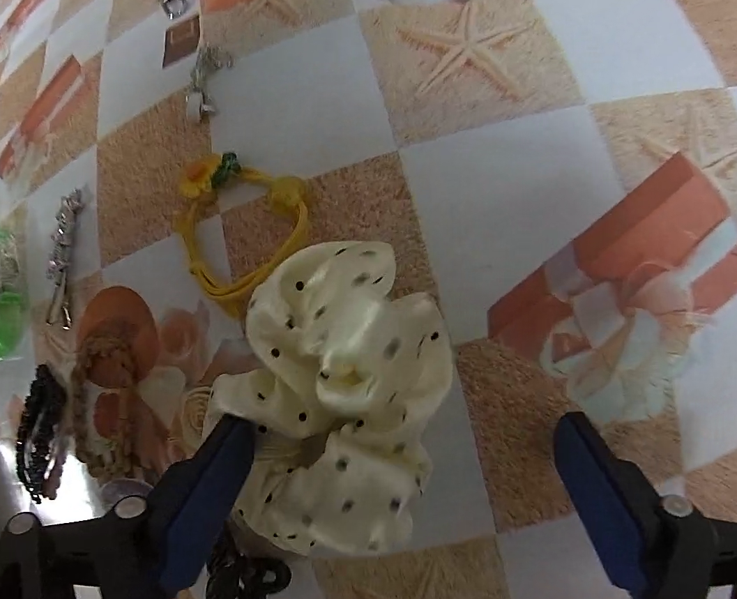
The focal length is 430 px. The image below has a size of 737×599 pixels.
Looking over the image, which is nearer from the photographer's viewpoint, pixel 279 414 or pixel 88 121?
pixel 279 414

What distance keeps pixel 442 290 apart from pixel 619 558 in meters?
0.088

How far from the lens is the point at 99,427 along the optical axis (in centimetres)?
15.6

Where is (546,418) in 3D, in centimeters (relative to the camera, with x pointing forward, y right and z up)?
(11.7, 5.3, -3.6)

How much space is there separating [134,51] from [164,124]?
2.38 inches

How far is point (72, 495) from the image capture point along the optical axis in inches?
6.36

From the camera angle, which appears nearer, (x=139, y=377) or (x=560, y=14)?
(x=560, y=14)

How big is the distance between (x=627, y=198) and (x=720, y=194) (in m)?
0.039

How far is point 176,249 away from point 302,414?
82mm

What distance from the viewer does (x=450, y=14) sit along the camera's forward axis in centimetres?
13.0

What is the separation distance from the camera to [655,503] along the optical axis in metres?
0.064

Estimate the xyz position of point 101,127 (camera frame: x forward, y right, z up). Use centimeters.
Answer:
(16.5, -13.0, 8.2)

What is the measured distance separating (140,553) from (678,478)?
0.496ft

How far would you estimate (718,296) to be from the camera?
0.105 m

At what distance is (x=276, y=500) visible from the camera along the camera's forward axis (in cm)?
10.8

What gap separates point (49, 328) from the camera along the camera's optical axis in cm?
16.7

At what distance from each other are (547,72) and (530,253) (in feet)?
0.213

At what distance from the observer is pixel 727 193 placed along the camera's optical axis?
0.345 feet

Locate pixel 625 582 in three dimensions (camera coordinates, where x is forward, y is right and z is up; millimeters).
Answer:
(58, 48, -55)

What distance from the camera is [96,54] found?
17.3 centimetres
